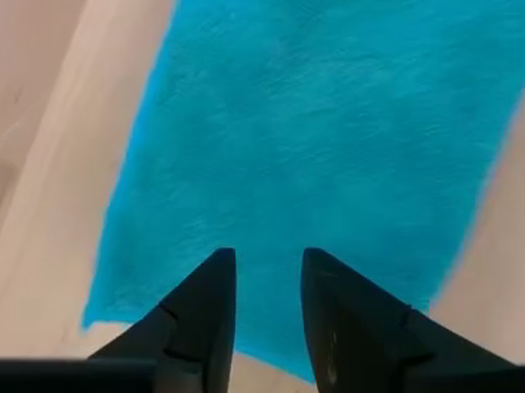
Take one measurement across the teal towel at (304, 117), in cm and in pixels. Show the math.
Actual span ≈ 14.0 cm
Edges: (155, 68), (484, 178)
Span in pixels = √((484 - 155)² + (178 - 68)²) = 347 px
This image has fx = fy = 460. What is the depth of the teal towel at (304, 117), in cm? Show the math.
Depth = focal length × actual span / span in pixels = 460 × 14.0 / 347 = 18.6 cm
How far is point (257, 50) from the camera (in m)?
0.19
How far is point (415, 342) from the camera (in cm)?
6.3
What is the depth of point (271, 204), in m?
0.19
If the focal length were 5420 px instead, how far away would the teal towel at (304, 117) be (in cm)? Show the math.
Depth = focal length × actual span / span in pixels = 5420 × 14.0 / 347 = 218.7 cm
